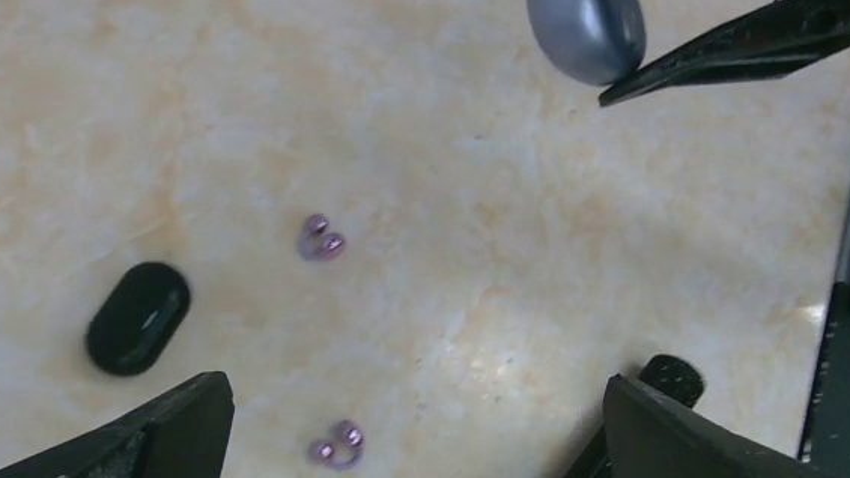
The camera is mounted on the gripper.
(1) Measure the width of the closed black oval case at (x=139, y=319) from the image. [cm]
Solution: about 3.8 centimeters
(2) What is the length of the closed black oval case at (x=139, y=319) at its widest or tallest, whichever is longer in cm?
Solution: about 6.5 centimeters
(3) Which is further off, the closed grey rounded charging case at (x=584, y=12) or the closed black oval case at (x=139, y=319)?
Solution: the closed black oval case
